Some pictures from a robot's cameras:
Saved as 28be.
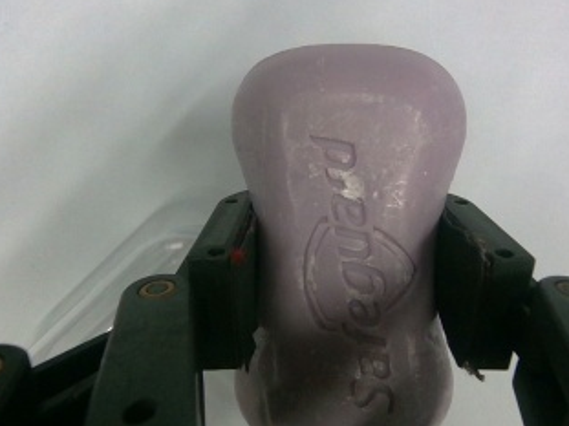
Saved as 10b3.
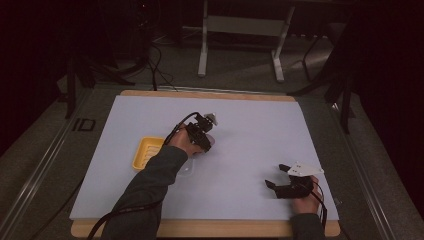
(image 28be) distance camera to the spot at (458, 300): 74 millimetres
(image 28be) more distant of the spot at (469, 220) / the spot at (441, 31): the spot at (441, 31)
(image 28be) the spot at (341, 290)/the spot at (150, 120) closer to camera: the spot at (341, 290)
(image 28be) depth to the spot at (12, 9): 147 millimetres
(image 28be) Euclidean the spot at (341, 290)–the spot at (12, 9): 159 millimetres
